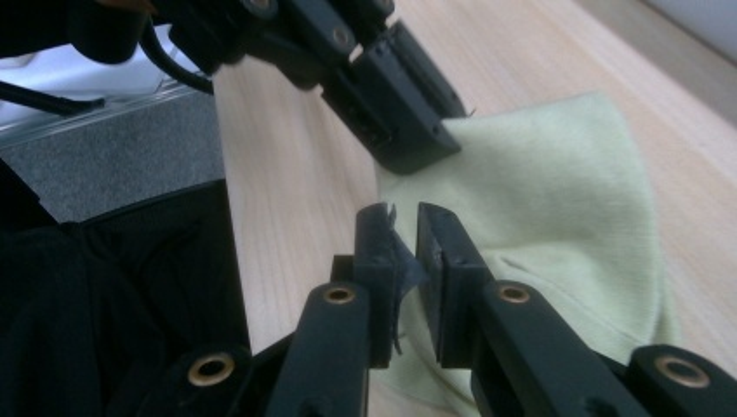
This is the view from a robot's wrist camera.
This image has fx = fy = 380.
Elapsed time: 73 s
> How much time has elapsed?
73 seconds
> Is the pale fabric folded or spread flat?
Partly folded over
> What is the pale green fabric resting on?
A light wooden surface
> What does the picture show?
Black robot grippers are at a pale yellow-green cloth on a light wooden table, with dark fabric and a grey floor at the left.
> How far off is the point at (343, 150) from the cloth near (557, 190)?
9 centimeters
